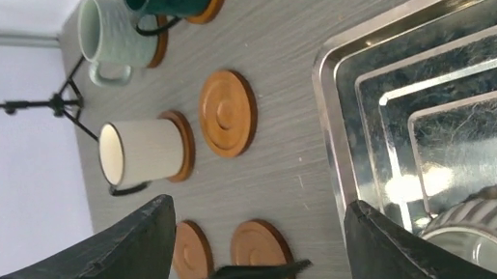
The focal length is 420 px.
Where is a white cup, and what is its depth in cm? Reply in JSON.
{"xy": [112, 43], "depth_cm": 57.8}
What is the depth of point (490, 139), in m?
0.299
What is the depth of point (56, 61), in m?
1.042
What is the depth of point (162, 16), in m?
0.614
